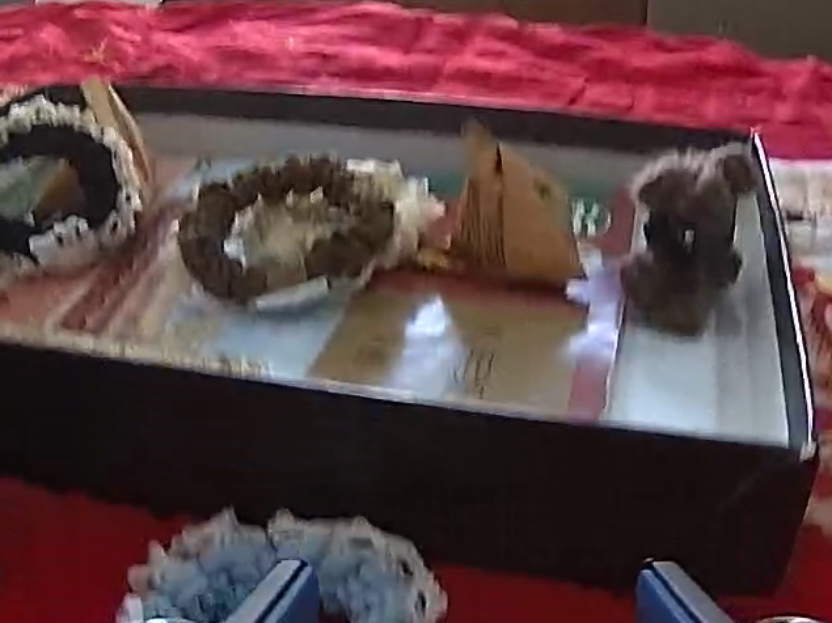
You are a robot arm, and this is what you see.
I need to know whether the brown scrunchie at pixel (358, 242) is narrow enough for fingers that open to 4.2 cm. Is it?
no
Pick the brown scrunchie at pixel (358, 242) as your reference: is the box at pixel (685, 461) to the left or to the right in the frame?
right
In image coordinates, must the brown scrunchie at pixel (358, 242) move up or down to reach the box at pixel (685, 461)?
down
